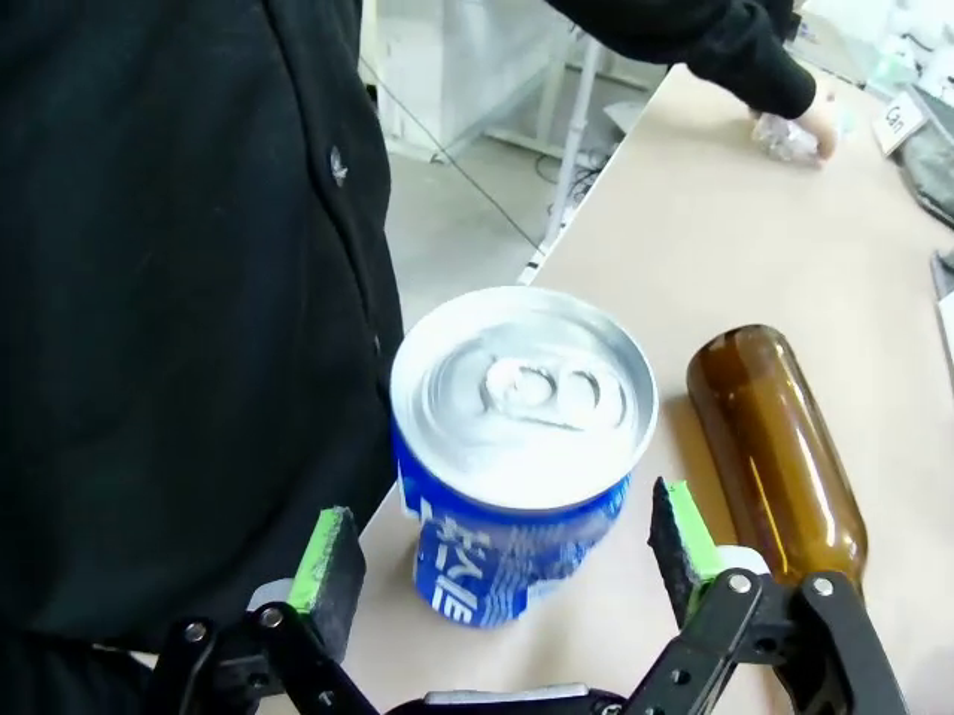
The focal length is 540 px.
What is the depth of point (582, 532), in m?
0.102
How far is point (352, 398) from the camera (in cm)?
23.1
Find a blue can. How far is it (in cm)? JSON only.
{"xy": [525, 398], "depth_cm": 10.3}
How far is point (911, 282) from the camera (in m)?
0.340
